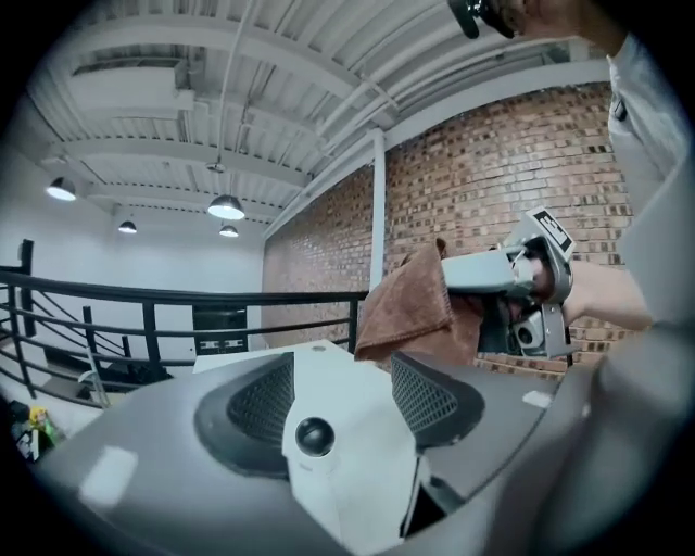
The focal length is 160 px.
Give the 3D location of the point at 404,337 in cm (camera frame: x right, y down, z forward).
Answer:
(4.7, 5.1, 12.5)

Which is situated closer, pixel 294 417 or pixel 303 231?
pixel 294 417

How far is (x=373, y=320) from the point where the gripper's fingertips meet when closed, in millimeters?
40

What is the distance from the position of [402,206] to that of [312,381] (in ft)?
4.342

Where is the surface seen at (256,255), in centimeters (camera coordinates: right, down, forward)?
(-309.6, -63.5, 522.6)

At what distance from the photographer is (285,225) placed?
3707 millimetres

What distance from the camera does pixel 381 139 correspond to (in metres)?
1.251

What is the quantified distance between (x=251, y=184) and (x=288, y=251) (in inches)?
65.84

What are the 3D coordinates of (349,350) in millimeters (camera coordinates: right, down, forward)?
(19, 662, 1352)

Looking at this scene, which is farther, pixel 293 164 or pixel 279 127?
pixel 293 164

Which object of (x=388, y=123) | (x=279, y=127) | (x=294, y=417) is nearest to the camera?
(x=294, y=417)

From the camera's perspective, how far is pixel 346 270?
1.782m

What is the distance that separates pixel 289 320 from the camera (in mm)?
3074

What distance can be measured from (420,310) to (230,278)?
6.001 m

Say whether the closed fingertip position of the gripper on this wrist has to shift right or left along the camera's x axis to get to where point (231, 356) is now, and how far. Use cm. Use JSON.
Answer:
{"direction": "left", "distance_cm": 46.9}

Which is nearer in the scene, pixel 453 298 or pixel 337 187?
pixel 453 298

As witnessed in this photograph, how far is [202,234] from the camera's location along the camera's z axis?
404.2 centimetres

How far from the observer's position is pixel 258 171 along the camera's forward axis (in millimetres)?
2186

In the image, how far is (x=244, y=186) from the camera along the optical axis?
298.4 cm

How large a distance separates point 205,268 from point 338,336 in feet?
16.334

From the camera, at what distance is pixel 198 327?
4.057m

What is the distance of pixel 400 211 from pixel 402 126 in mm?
906

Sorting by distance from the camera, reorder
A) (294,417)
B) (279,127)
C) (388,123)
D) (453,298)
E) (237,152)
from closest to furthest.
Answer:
(453,298) → (294,417) → (388,123) → (279,127) → (237,152)

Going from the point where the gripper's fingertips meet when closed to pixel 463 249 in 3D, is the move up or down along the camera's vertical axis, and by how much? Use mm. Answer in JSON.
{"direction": "up", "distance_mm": 209}

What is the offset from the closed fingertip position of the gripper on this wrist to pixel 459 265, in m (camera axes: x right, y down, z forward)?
(0.084, -0.060, 0.008)

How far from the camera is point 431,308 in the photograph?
0.117 metres

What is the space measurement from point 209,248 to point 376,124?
215.14 inches
